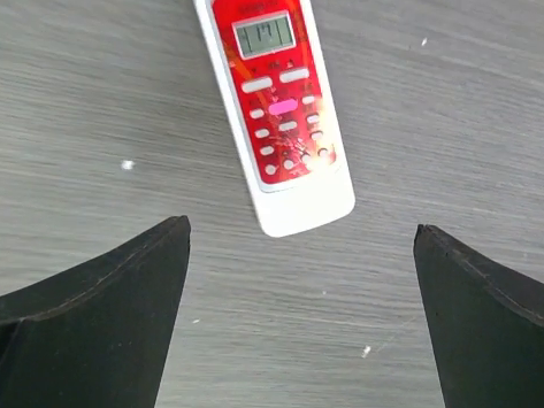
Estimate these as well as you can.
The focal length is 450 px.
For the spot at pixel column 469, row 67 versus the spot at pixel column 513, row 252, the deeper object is the spot at pixel column 513, row 252.
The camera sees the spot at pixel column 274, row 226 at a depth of 24.4 centimeters.
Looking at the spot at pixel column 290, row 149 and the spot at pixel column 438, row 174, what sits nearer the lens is the spot at pixel column 290, row 149.
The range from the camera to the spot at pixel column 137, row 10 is 21.5 centimeters.
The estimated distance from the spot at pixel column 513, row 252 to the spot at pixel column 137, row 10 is 26.9 centimeters.
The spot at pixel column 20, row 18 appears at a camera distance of 20.8 centimeters.
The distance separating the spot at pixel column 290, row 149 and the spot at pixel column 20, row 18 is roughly 13.8 centimeters.
